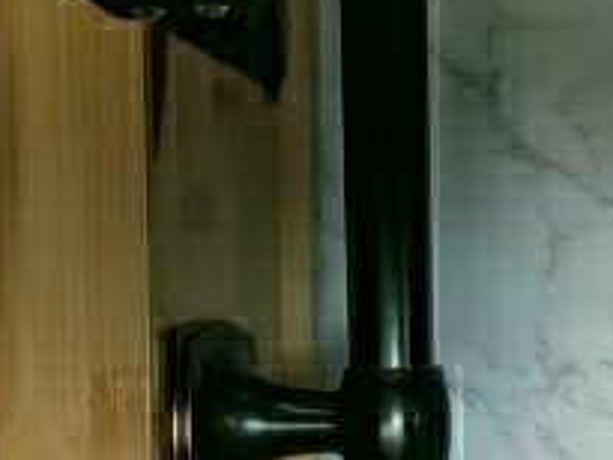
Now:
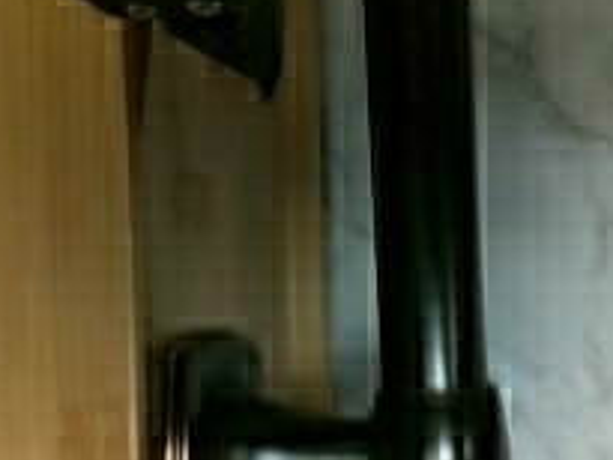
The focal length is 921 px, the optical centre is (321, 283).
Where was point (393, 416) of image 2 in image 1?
[355, 387]
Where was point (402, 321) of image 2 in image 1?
[365, 313]
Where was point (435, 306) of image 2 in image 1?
[392, 296]
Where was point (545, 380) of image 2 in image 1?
[501, 369]
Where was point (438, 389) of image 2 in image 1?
[392, 366]
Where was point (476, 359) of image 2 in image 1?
[427, 343]
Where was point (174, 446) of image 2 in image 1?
[179, 410]
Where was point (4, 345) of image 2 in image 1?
[49, 324]
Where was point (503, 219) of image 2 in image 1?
[469, 231]
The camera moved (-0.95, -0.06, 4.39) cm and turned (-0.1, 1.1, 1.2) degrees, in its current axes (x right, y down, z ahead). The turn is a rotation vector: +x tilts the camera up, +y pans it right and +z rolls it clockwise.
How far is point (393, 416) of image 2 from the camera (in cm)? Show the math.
In image 1: (355, 387)
Lens distortion: small
Without the rotation = (355, 387) rotated by (0.1, -1.1, -1.2) degrees = (339, 385)
Disparity in x = 339 - 393 = -54 px
Pixels from centre = 339 - 321 = 18 px
Depth = (focal length * move right - pixels from centre * move ahead) / disparity = (921 * (-0.95) - 18 * 4.39) / (-54) = (-874.95 - 79.02) / (-54) = -953.97 / (-54) = 17.7 cm
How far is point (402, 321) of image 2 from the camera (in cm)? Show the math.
In image 1: (365, 313)
Lens distortion: small
Without the rotation = (365, 313) rotated by (0.1, -1.1, -1.2) degrees = (348, 311)
Disparity in x = 348 - 402 = -54 px
Pixels from centre = 348 - 321 = 27 px
Depth = (focal length * move right - pixels from centre * move ahead) / disparity = (921 * (-0.95) - 27 * 4.39) / (-54) = (-874.95 - 118.53) / (-54) = -993.48 / (-54) = 18.4 cm
